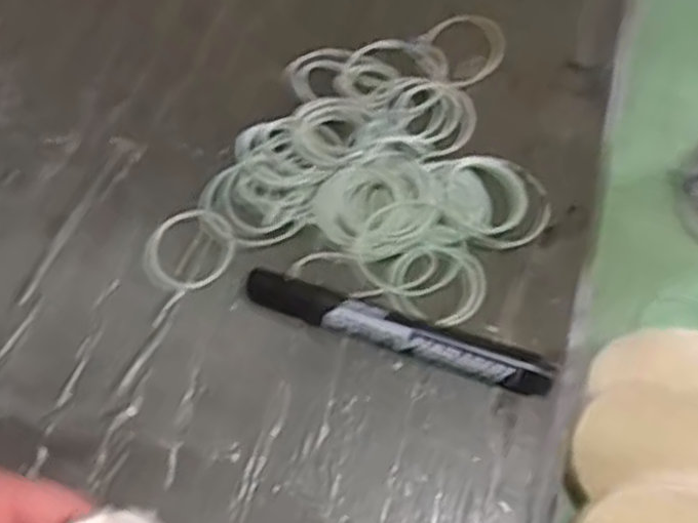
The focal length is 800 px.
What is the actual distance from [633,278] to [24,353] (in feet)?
1.028

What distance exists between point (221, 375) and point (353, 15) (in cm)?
22.3

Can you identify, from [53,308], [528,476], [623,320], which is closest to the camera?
[528,476]

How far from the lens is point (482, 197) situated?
0.387m

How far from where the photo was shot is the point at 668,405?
14.47 inches

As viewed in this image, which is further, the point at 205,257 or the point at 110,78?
the point at 110,78

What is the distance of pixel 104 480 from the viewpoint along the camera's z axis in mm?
345

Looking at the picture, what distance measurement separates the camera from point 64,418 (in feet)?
1.173

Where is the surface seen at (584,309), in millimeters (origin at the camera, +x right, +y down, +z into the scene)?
(124, 25, 421)

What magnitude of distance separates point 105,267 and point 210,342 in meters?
0.067

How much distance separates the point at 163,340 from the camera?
0.372 m

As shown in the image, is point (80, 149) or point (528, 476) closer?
point (528, 476)

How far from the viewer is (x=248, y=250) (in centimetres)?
38.7

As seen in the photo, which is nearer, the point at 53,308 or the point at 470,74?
the point at 53,308

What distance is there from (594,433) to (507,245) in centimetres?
9.5

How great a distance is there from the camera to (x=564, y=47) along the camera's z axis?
43.4 cm

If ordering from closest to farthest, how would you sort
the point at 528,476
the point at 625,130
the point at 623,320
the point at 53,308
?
the point at 528,476 → the point at 53,308 → the point at 623,320 → the point at 625,130

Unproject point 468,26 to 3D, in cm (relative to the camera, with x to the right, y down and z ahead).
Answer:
(6.6, -13.1, 44.4)

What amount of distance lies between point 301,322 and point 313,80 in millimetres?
138

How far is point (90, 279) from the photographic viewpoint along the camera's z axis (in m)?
0.386

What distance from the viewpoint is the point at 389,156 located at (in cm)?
39.3

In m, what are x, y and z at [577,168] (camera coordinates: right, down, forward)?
(0.115, -0.047, 0.402)

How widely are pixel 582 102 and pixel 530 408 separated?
171 millimetres
